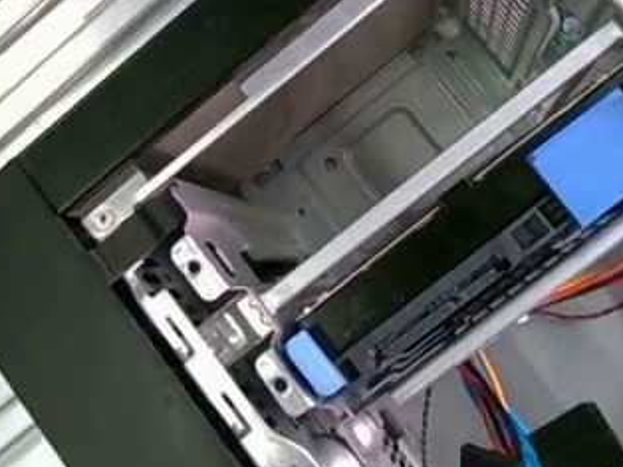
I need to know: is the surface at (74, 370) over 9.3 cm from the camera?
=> yes
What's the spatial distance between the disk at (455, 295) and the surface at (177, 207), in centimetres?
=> 7.2 cm
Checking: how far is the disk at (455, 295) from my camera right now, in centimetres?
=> 19.0 cm
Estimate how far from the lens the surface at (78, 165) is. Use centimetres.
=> 18.4 cm
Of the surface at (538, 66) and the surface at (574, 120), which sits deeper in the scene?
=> the surface at (538, 66)
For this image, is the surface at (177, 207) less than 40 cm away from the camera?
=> yes
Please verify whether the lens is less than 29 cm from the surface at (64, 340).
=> yes
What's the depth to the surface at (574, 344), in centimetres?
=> 33.1 cm
